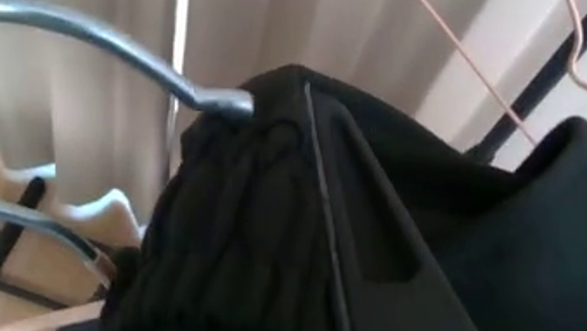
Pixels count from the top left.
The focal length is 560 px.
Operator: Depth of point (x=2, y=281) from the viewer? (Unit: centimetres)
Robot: Estimated at 120.1 centimetres.
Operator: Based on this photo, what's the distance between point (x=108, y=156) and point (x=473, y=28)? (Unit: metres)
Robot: ~0.846 metres
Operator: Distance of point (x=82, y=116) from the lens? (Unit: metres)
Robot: About 1.083 metres.
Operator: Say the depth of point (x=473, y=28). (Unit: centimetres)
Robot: Estimated at 73.2 centimetres.
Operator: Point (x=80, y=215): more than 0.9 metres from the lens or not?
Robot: yes
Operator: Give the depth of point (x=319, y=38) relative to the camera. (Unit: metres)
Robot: That's 0.801 metres.
